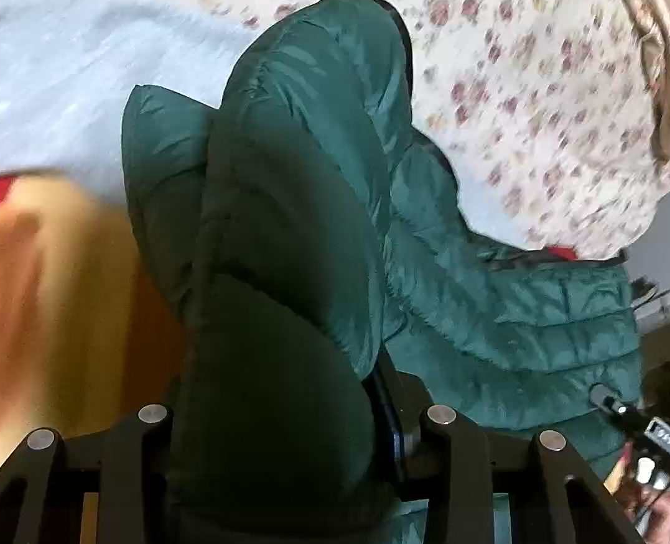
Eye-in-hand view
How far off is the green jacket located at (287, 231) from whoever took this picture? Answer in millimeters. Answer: around 98mm
